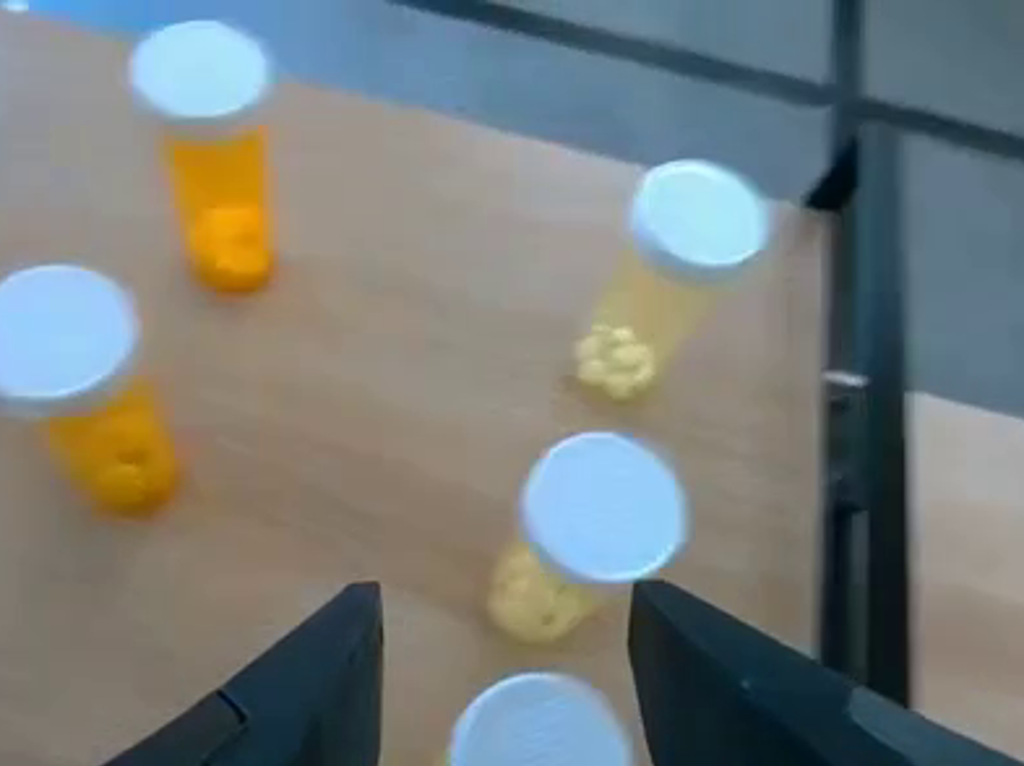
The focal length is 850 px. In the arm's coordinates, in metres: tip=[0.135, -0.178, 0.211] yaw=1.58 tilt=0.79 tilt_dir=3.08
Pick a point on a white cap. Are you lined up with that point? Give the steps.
White cap: at (538, 746)
Spot straight below the gripper: (460, 708)
Gap right in the picture ≈ 0.005 m
Gap up in the picture ≈ -0.015 m
Picture right, in the arm's axes = (cos(yaw), sin(yaw)) = (cos(1.58), sin(1.58)) = (-0.009, 1.000)
Picture up, in the arm's axes = (-sin(yaw), cos(yaw)) = (-1.000, -0.009)
Move = gap right * picture right + gap up * picture up = 0.005 * (-0.009, 1.000) + (-0.015) * (-1.000, -0.009) = (0.015, 0.005) m
Target = tip + move = (0.135, -0.178) + (0.015, 0.005) = (0.150, -0.173) m
Length of the move = sqrt(0.015^2 + 0.005^2) = 0.016 m
Lined up (within 0.02 m)? 0.016 < 0.02, so yes
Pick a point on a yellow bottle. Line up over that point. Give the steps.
Yellow bottle: at (50, 334)
Spot straight below the gripper: (460, 708)
Gap right in the picture ≈ -0.076 m
Gap up in the picture ≈ 0.050 m
Picture right, in the arm's axes = (cos(yaw), sin(yaw)) = (cos(1.58), sin(1.58)) = (-0.009, 1.000)
Picture up, in the arm's axes = (-sin(yaw), cos(yaw)) = (-1.000, -0.009)
Move = gap right * picture right + gap up * picture up = -0.076 * (-0.009, 1.000) + 0.050 * (-1.000, -0.009) = (-0.049, -0.076) m
Target = tip + move = (0.135, -0.178) + (-0.049, -0.076) = (0.086, -0.254) m
Length of the move = sqrt((-0.049)^2 + (-0.076)^2) = 0.090 m
Lined up already (within 0.02 m)? 0.090 >= 0.02, so no
